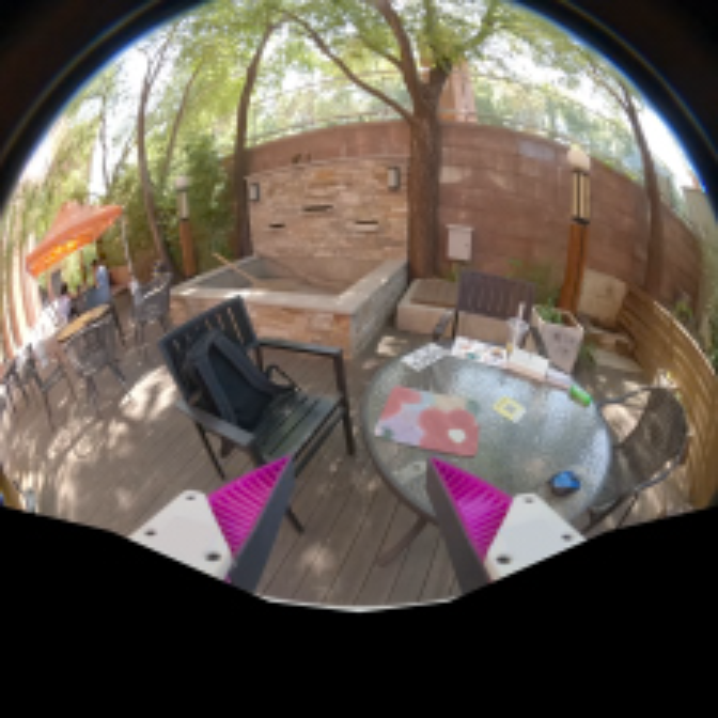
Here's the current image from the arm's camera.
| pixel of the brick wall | 354,193 |
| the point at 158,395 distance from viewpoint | 1.92 metres |
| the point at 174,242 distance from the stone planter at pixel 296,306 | 3.65 metres |
